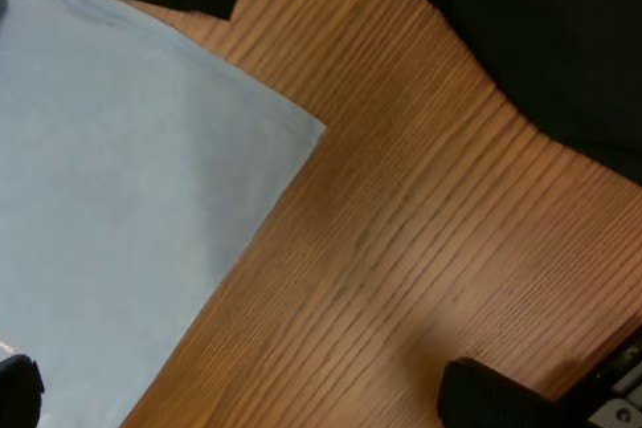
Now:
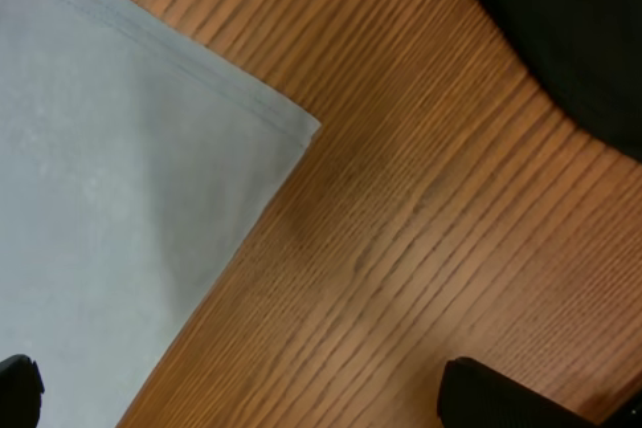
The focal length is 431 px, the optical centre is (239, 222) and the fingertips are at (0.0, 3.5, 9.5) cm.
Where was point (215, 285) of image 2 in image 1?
[239, 259]
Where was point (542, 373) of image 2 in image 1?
[518, 339]
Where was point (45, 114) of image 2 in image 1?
[108, 122]
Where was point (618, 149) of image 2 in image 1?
[575, 148]
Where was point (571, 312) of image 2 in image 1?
[541, 286]
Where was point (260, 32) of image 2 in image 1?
[279, 54]
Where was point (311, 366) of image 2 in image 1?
[319, 330]
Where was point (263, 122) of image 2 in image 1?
[280, 126]
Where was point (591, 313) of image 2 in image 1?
[558, 288]
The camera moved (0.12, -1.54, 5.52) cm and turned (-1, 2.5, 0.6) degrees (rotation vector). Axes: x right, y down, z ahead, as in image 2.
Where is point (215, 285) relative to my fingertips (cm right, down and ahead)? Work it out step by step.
Same point in image 1: (239, 259)
Lens distortion: small
With the camera's turn undone = (239, 259) rotated by (1, -2.5, -0.6) degrees = (221, 252)
Disparity in y = 252 - 285 = -33 px
Pixels from centre = 252 - 222 = 30 px
Depth = (focal length × move down - pixels from centre × move ahead) / disparity = (431 × (-1.54) - 30 × 5.52) / (-33) = (-663.74 - 165.6) / (-33) = -829.34 / (-33) = 25.1 cm
Right of the camera = (x - centre x) × depth / focal length = (215 - 239) × 25.1 / 431 = -1.4 cm
Down from the camera = (y - centre y) × depth / focal length = (285 - 222) × 25.1 / 431 = 3.7 cm
Offset = (right, down, depth) - fingertips = (-1.4, 3.7, 25.1) - (0.0, 3.5, 9.5) = (-1.4, 0.2, 15.6) cm
Between the fingers? no
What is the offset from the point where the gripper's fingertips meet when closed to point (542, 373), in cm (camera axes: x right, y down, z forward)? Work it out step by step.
Same point in image 1: (518, 339)
Lens distortion: small
With the camera's turn undone = (518, 339) rotated by (1, -2.5, -0.6) degrees = (492, 325)
Disparity in x = 492 - 542 = -50 px
Pixels from centre = 492 - 239 = 253 px
Depth = (focal length × move right - pixels from centre × move ahead) / disparity = (431 × 0.12 - 253 × 5.52) / (-50) = (51.72 - 1396.56) / (-50) = -1344.84 / (-50) = 26.9 cm
Right of the camera ≈ 19.1 cm
Down from the camera ≈ 9.6 cm
Offset = (right, down, depth) - fingertips = (19.1, 9.6, 26.9) - (0.0, 3.5, 9.5) = (19.1, 6.1, 17.4) cm
Between the fingers? no
